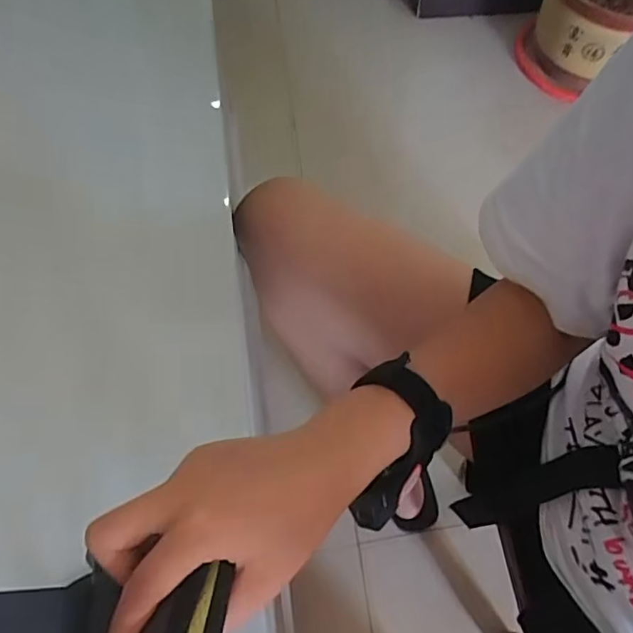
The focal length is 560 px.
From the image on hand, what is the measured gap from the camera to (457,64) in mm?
1361

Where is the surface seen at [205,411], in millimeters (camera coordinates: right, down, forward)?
(-121, 103, 643)

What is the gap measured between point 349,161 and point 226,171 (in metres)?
0.414

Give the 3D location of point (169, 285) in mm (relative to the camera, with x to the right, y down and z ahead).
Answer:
(-154, -34, 606)

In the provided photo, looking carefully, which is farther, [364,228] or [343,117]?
[343,117]

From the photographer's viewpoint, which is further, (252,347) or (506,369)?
(252,347)

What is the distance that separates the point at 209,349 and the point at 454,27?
105.8cm

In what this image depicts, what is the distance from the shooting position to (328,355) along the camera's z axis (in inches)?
23.58

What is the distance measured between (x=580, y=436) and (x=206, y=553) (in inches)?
11.84

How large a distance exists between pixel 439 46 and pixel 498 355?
1.156m

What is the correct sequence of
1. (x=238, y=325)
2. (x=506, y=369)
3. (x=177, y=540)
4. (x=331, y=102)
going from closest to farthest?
(x=177, y=540) < (x=506, y=369) < (x=238, y=325) < (x=331, y=102)

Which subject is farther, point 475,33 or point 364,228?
point 475,33

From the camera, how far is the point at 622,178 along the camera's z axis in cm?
27.5

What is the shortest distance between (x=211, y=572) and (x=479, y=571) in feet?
2.056

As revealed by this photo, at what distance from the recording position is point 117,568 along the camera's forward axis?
0.893 ft

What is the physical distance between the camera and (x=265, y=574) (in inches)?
10.89

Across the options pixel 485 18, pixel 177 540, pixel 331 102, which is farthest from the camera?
pixel 331 102

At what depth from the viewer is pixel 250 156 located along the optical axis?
4.086 ft

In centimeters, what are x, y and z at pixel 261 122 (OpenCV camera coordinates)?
(-12.4, -44.1, 126.0)

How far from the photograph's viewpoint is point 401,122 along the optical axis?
58.93 inches

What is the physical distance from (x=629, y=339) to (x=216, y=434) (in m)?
0.462

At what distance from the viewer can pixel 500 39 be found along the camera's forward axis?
132.5 centimetres

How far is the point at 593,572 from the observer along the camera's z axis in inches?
15.58
